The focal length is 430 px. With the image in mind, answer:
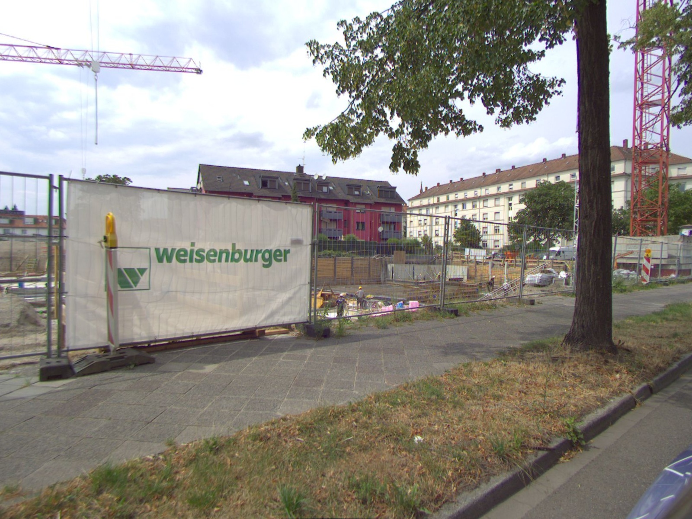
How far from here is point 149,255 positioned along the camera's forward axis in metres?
5.07

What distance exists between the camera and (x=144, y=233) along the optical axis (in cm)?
501

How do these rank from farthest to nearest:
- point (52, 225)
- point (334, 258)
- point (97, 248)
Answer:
point (334, 258), point (97, 248), point (52, 225)

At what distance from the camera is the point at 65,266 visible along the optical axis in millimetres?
4429

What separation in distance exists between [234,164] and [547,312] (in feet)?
209

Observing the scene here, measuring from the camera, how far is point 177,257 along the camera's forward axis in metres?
5.30

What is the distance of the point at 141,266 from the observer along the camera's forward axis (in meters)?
5.00

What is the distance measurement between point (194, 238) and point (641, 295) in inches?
545

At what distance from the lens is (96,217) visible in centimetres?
463

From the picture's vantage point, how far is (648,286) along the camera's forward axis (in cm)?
1703

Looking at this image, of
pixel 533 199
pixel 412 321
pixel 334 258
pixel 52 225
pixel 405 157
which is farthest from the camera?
pixel 533 199

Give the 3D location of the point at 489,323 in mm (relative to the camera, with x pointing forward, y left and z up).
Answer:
(7808, -2574, -1101)

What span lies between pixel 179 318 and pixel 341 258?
47705 millimetres

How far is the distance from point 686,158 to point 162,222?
89.7 meters

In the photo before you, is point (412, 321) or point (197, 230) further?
point (412, 321)

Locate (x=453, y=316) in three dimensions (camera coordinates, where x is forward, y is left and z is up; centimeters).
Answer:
(846, -208, -107)

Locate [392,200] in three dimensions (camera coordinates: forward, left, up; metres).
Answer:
(74.16, -8.01, 9.84)

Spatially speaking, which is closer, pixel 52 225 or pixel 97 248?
pixel 52 225

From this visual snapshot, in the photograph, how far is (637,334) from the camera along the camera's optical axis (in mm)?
7163

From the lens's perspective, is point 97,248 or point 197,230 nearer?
point 97,248

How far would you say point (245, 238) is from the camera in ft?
19.3

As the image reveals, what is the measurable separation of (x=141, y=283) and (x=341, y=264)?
48.0 m

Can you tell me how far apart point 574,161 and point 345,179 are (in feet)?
138
